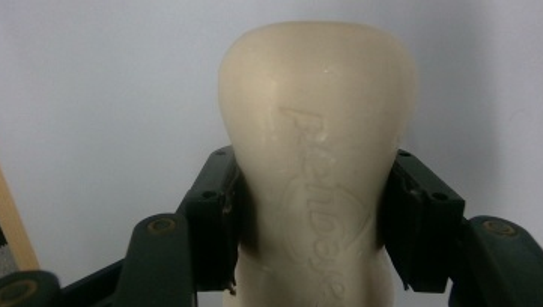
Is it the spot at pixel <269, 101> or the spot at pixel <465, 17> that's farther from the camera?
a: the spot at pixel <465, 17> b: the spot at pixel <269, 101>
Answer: a
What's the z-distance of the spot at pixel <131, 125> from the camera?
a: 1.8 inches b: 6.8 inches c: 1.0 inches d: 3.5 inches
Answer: b
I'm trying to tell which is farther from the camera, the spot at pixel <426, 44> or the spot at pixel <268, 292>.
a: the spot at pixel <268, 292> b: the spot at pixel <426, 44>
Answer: b
